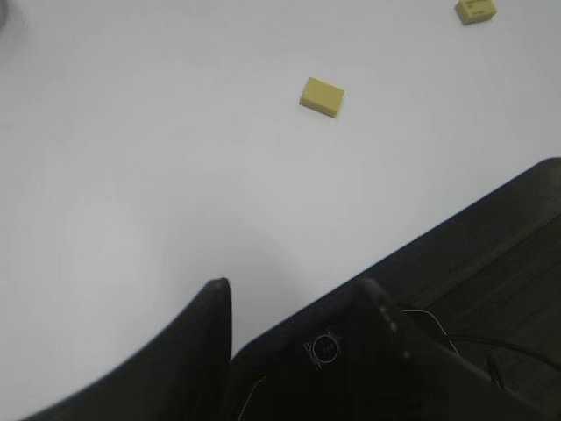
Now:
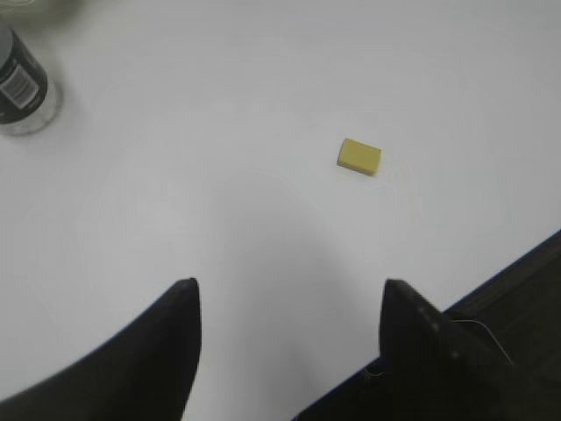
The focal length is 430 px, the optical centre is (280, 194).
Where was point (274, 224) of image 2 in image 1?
[233, 158]
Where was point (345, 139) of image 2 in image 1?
[309, 79]
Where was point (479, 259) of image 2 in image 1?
[434, 202]
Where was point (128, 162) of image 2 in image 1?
[78, 85]
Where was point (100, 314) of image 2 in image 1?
[38, 237]
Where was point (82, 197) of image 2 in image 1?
[25, 116]
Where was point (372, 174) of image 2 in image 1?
[333, 115]
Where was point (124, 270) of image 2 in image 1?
[67, 193]
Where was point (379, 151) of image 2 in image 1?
[342, 92]
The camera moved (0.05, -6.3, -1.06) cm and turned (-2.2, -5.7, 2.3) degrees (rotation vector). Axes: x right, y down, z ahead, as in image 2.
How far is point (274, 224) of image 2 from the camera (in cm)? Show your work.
Same point in image 1: (233, 158)
Lens distortion: small
Without the rotation = (233, 158) rotated by (2.2, 5.7, -2.3) degrees = (274, 143)
Parallax in y = 143 - 224 = -81 px
Pixels from centre = 143 - 194 = -51 px
Depth = (focal length * move down - pixels from centre * move ahead) / parallax = (430 * (-6.3) - (-51) * (-1.06)) / (-81) = (-2709 - 54.06) / (-81) = -2763.06 / (-81) = 34.1 cm
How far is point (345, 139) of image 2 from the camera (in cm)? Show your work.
Same point in image 1: (309, 79)
Lens distortion: small
Without the rotation = (309, 79) rotated by (2.2, 5.7, -2.3) degrees = (348, 58)
Parallax in y = 58 - 139 = -81 px
Pixels from centre = 58 - 194 = -136 px
Depth = (focal length * move down - pixels from centre * move ahead) / parallax = (430 * (-6.3) - (-136) * (-1.06)) / (-81) = (-2709 - 144.16) / (-81) = -2853.16 / (-81) = 35.2 cm
